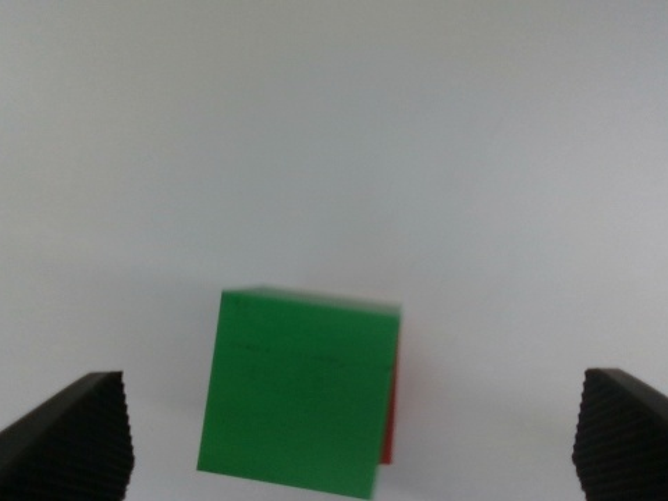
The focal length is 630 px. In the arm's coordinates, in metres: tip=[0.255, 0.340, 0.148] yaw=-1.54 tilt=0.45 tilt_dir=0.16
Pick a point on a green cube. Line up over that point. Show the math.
Green cube: at (305, 348)
Where the gripper would land: (364, 395)
Error right in the image ≈ -0.016 m
Error up in the image ≈ 0.011 m
Image right, in the arm's axes = (cos(yaw), sin(yaw)) = (cos(-1.54), sin(-1.54)) = (0.031, -1.000)
Image up, in the arm's axes = (-sin(yaw), cos(yaw)) = (1.000, 0.031)
Move = error right · image right + error up · image up = -0.016 · (0.031, -1.000) + 0.011 · (1.000, 0.031) = (0.011, 0.016) m
Target = tip + move = (0.255, 0.340) + (0.011, 0.016) = (0.266, 0.356) m
Distance to move = √(0.011² + 0.016²) = 0.019 m
Lined up before the move (within 0.02 m)? 0.019 < 0.02, so yes
